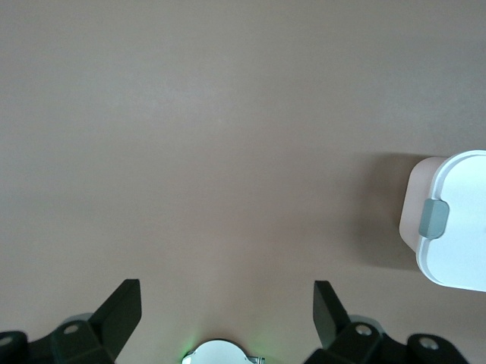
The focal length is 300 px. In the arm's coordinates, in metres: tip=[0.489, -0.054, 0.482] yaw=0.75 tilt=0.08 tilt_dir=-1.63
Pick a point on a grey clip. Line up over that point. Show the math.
Grey clip: pixel (434, 218)
Going straight down, the gripper lands at: (254, 181)
Error right in the image ~ 0.299 m
Error up in the image ~ -0.044 m
Image right, in the arm's axes = (cos(yaw), sin(yaw)) = (cos(0.75), sin(0.75)) = (0.732, 0.682)
Image up, in the arm's axes = (-sin(yaw), cos(yaw)) = (-0.682, 0.732)
Move = error right * image right + error up * image up = 0.299 * (0.732, 0.682) + (-0.044) * (-0.682, 0.732) = (0.249, 0.172) m
Target = tip + move = (0.489, -0.054) + (0.249, 0.172) = (0.738, 0.118) m
Length of the move = sqrt(0.249**2 + 0.172**2) = 0.303 m
Lined up before the move (within 0.02 m)? 0.303 >= 0.02, so no
